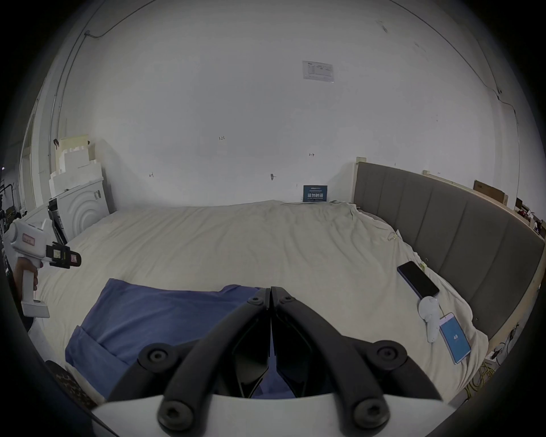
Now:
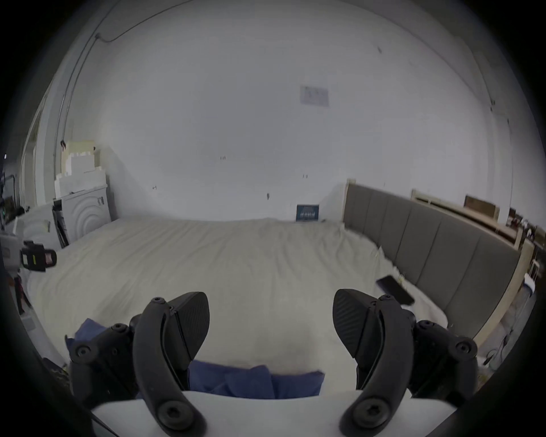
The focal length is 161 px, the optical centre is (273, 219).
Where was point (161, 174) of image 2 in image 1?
[157, 160]
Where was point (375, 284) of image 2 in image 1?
[396, 270]
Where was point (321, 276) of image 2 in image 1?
[336, 264]
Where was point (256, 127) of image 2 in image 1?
[256, 104]
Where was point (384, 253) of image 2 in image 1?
[402, 237]
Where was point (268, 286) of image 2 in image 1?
[275, 278]
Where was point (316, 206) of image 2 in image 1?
[325, 187]
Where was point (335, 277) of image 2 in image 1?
[352, 263]
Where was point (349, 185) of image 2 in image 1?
[359, 164]
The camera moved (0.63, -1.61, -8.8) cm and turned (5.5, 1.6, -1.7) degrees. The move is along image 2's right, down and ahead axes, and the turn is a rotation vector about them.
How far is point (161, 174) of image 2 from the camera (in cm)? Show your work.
Same point in image 1: (157, 160)
Lens distortion: too large to triangulate
Depth ~ 110.8 cm
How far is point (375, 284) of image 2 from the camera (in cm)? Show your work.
Same point in image 1: (396, 270)
Lens distortion: too large to triangulate
Depth ~ 48.6 cm
